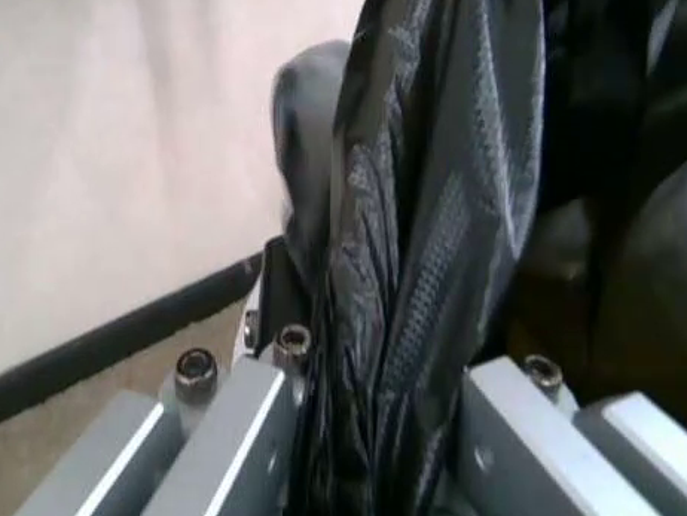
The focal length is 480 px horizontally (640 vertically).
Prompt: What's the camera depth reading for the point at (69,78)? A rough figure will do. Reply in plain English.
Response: Looks like 15 inches.

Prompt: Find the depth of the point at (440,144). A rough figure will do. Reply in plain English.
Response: Its depth is about 3 inches.

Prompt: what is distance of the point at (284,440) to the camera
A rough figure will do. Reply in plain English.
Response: About 3 inches.

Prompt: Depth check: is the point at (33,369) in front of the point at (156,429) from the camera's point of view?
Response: no

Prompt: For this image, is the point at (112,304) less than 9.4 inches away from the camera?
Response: no

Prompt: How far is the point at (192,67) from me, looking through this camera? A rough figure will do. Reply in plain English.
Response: Looks like 18 inches.

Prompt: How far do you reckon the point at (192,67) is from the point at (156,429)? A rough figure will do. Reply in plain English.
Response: Close to 17 inches.

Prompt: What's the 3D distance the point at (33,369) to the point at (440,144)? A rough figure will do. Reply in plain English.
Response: ~22 inches

